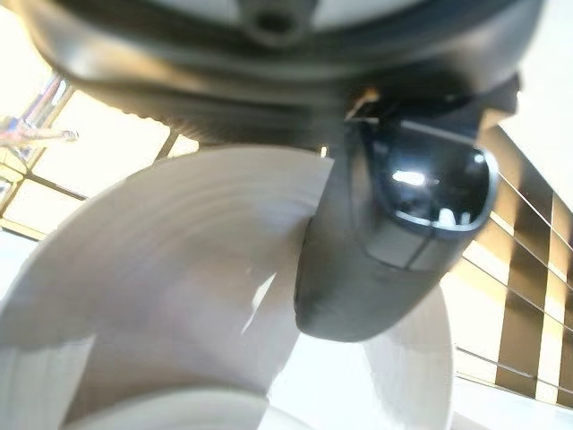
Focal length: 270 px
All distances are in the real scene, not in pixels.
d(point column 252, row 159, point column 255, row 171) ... 0.4 cm.
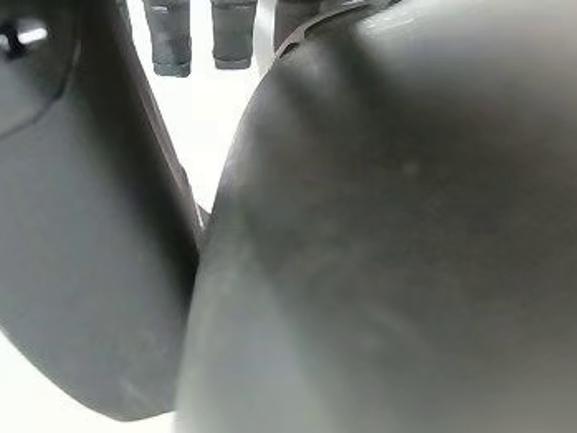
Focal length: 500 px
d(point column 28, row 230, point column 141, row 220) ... 1.7 cm.
